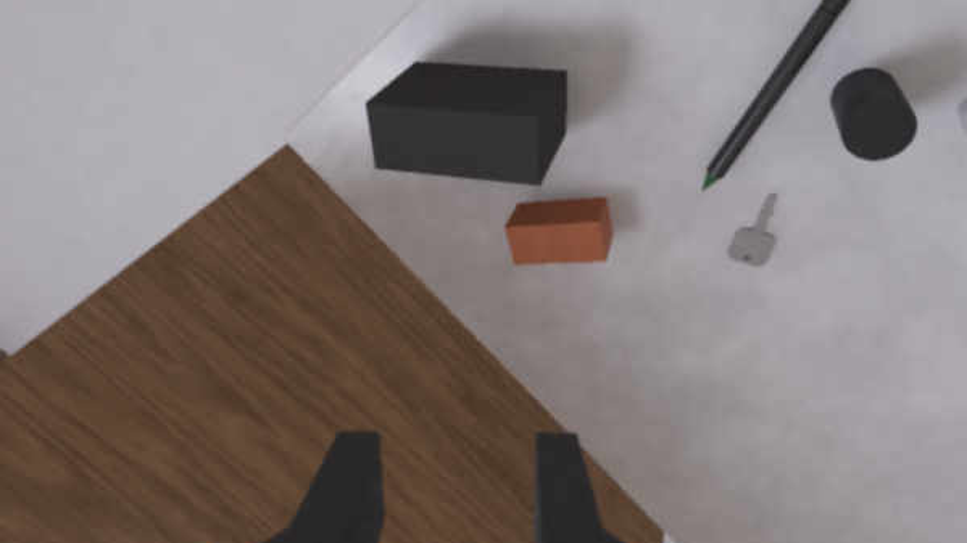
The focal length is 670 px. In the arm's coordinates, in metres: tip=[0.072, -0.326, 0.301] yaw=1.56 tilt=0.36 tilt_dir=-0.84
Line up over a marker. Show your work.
Marker: pixel (779, 79)
Where the gripper would land: (637, 35)
Gap right in the image ≈ 0.084 m
Gap up in the image ≈ -0.013 m
Image right, in the arm's axes = (cos(yaw), sin(yaw)) = (cos(1.56), sin(1.56)) = (0.011, 1.000)
Image up, in the arm's axes = (-sin(yaw), cos(yaw)) = (-1.000, 0.011)
Move = gap right × image right + gap up × image up = 0.084 × (0.011, 1.000) + (-0.013) × (-1.000, 0.011) = (0.014, 0.084) m
New position = tip + move = (0.072, -0.326) + (0.014, 0.084) = (0.086, -0.242) m
Length of the move = √(0.014² + 0.084²) = 0.085 m
Lined up already (within 0.02 m)? 0.085 ≥ 0.02, so no
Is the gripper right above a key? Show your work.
Key: pixel (755, 237)
Where the gripper would land: (637, 35)
Gap right in the image ≈ 0.093 m
Gap up in the image ≈ -0.126 m
Image right, in the arm's axes = (cos(yaw), sin(yaw)) = (cos(1.56), sin(1.56)) = (0.011, 1.000)
Image up, in the arm's axes = (-sin(yaw), cos(yaw)) = (-1.000, 0.011)
Move = gap right × image right + gap up × image up = 0.093 × (0.011, 1.000) + (-0.126) × (-1.000, 0.011) = (0.127, 0.092) m
New position = tip + move = (0.072, -0.326) + (0.127, 0.092) = (0.199, -0.234) m
Length of the move = √(0.127² + 0.092²) = 0.157 m
Lined up (within 0.02 m)? 0.157 ≥ 0.02, so no
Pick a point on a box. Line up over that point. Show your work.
Box: pixel (469, 121)
Where the gripper would land: (637, 35)
Gap right in the image ≈ -0.081 m
Gap up in the image ≈ -0.034 m
Image right, in the arm's axes = (cos(yaw), sin(yaw)) = (cos(1.56), sin(1.56)) = (0.011, 1.000)
Image up, in the arm's axes = (-sin(yaw), cos(yaw)) = (-1.000, 0.011)
Move = gap right × image right + gap up × image up = -0.081 × (0.011, 1.000) + (-0.034) × (-1.000, 0.011) = (0.033, -0.081) m
New position = tip + move = (0.072, -0.326) + (0.033, -0.081) = (0.105, -0.407) m
Length of the move = √(0.033² + (-0.081)²) = 0.087 m
Lined up already (within 0.02 m)? 0.087 ≥ 0.02, so no
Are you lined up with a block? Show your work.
Block: pixel (560, 231)
Where the gripper would land: (637, 35)
Gap right in the image ≈ -0.034 m
Gap up in the image ≈ -0.125 m
Image right, in the arm's axes = (cos(yaw), sin(yaw)) = (cos(1.56), sin(1.56)) = (0.011, 1.000)
Image up, in the arm's axes = (-sin(yaw), cos(yaw)) = (-1.000, 0.011)
Move = gap right × image right + gap up × image up = -0.034 × (0.011, 1.000) + (-0.125) × (-1.000, 0.011) = (0.125, -0.035) m
New position = tip + move = (0.072, -0.326) + (0.125, -0.035) = (0.197, -0.361) m
Length of the move = √(0.125² + (-0.035)²) = 0.130 m
Lined up (within 0.02 m)? 0.130 ≥ 0.02, so no
